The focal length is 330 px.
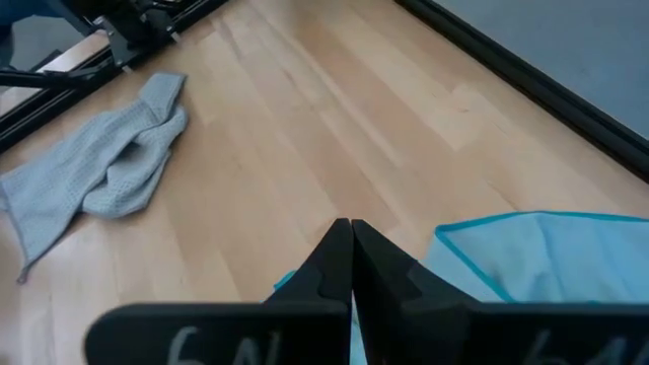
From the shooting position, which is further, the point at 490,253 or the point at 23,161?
the point at 23,161

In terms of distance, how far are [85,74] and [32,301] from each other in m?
0.399

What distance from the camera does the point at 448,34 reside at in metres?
0.427

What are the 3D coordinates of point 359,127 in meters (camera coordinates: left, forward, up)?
(-0.041, 0.409, 0.070)

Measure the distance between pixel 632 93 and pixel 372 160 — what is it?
0.270 metres

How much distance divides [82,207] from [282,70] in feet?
1.172

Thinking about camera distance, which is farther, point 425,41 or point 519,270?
point 425,41

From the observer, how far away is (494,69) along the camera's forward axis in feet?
1.271

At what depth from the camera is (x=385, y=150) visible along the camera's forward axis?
1.267ft

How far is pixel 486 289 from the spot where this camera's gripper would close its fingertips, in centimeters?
23.4

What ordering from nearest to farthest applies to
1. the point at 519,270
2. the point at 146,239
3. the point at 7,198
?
the point at 519,270 < the point at 146,239 < the point at 7,198

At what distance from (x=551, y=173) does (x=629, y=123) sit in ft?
0.284

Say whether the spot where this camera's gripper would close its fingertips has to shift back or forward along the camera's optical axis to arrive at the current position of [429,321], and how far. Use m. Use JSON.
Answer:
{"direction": "back", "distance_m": 0.058}

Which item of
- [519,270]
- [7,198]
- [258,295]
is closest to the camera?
[519,270]

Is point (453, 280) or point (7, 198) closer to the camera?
point (453, 280)

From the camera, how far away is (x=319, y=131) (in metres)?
0.424

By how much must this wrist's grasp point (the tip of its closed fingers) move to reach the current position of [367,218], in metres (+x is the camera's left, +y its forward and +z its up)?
(-0.034, 0.248, -0.020)

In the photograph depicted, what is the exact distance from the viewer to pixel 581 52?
0.366 metres

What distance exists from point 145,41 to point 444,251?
613 millimetres

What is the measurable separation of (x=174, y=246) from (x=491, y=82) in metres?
0.434

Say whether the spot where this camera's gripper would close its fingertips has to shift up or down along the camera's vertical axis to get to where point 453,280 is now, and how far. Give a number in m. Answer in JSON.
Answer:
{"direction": "down", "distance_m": 0.071}

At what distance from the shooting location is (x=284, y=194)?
399mm

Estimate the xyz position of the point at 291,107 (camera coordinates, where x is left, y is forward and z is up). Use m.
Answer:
(0.048, 0.455, 0.104)

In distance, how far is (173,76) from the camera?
0.540 metres

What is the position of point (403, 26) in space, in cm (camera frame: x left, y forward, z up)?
(-10.8, 46.0, 22.0)

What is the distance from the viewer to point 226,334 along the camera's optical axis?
35mm

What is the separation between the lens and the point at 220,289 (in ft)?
1.211
